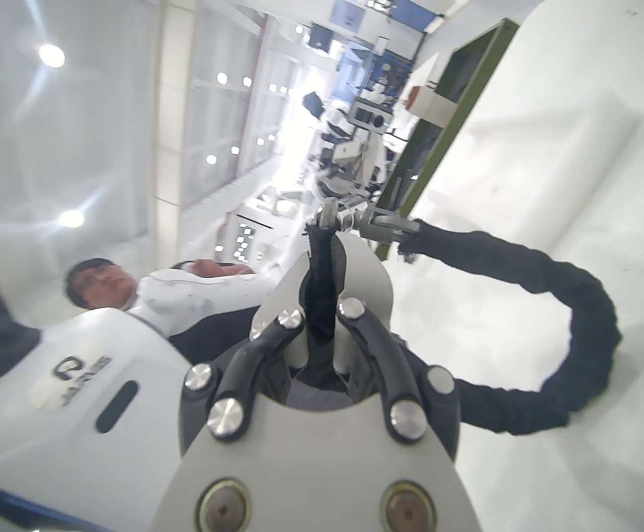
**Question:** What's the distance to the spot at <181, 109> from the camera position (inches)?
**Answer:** roughly 167.8 inches

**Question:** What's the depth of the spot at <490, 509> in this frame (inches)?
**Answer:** roughly 7.7 inches

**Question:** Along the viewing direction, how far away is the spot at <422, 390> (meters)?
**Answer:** roughly 0.067 meters

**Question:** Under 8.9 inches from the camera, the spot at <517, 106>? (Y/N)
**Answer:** N

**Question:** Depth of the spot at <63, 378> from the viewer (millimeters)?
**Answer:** roughly 270 millimeters

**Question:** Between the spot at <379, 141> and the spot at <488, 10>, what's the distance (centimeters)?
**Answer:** roughly 383.7 centimeters

